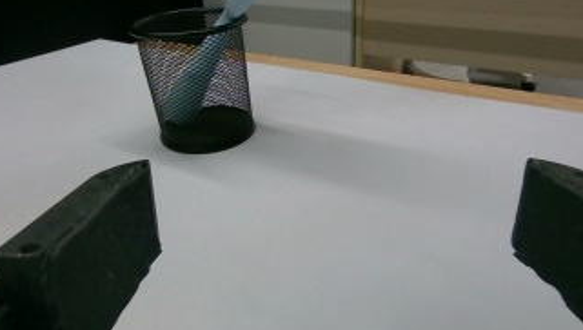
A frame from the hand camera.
farther one between the surface at [273, 126] and the surface at [217, 207]: surface at [273, 126]
Euclidean distance the surface at [217, 207] to the surface at [507, 312] (inches): 6.8
less depth (the surface at [162, 131] vs the surface at [273, 4]): surface at [162, 131]
farther item, the surface at [309, 184] vs the surface at [507, 312]: surface at [309, 184]
true distance the surface at [273, 126] to the surface at [309, 184] (inches): 3.9
lens-to-surface at [436, 129] distance (inches): 13.1
distance from the surface at [273, 4] to the surface at [162, 131] (inches): 55.5
